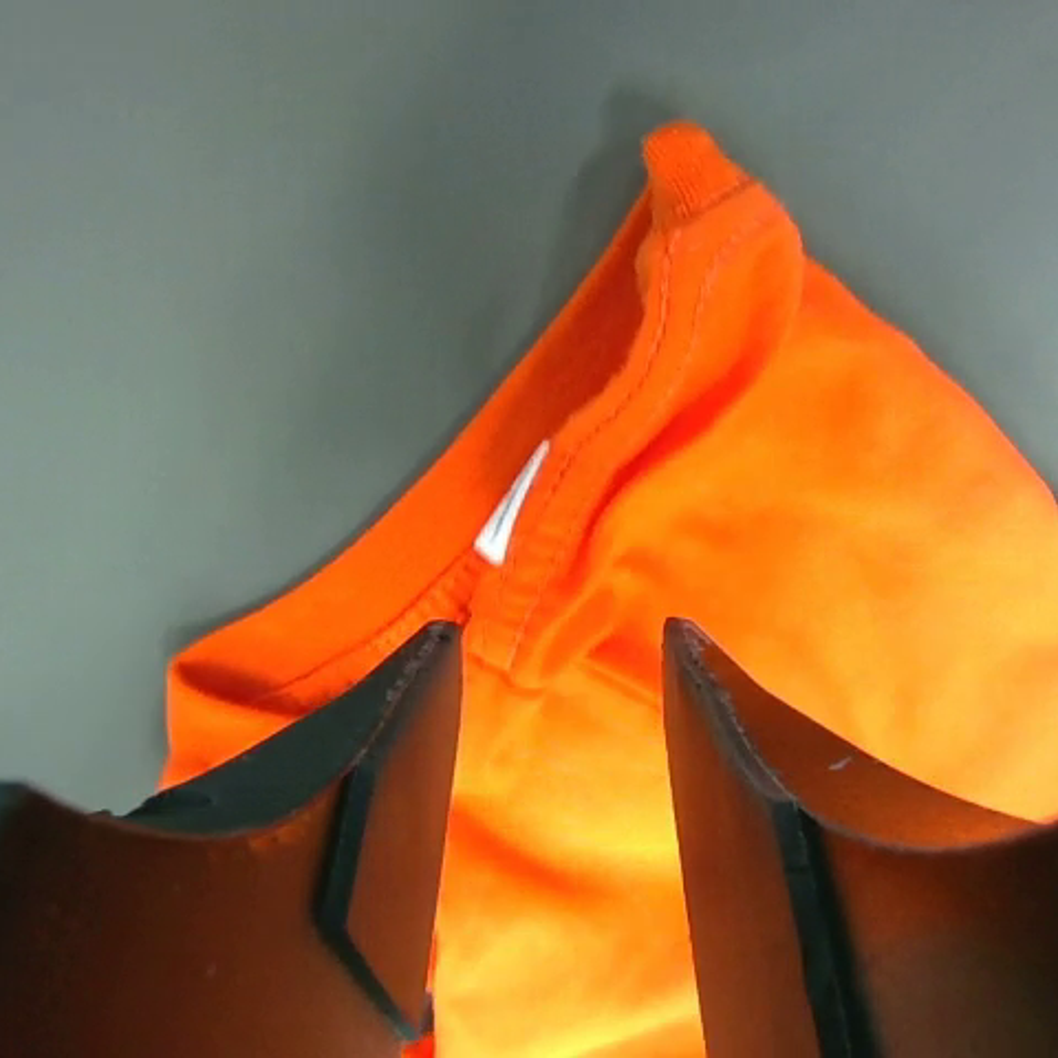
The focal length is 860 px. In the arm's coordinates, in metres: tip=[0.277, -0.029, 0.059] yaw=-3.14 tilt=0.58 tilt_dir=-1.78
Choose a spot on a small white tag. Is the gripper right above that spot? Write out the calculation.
Small white tag: pixel (514, 508)
Going straight down, the gripper lands at: (540, 580)
Error right in the picture ≈ -0.005 m
Error up in the picture ≈ 0.015 m
Picture right, in the arm's axes = (cos(yaw), sin(yaw)) = (cos(-3.14), sin(-3.14)) = (-1.000, -0.002)
Picture up, in the arm's axes = (-sin(yaw), cos(yaw)) = (0.002, -1.000)
Move = error right × picture right + error up × picture up = -0.005 × (-1.000, -0.002) + 0.015 × (0.002, -1.000) = (0.005, -0.015) m
Target = tip + move = (0.277, -0.029) + (0.005, -0.015) = (0.282, -0.044) m
Length of the move = √(0.005² + (-0.015)²) = 0.016 m
Lined up (within 0.02 m)? 0.016 < 0.02, so yes
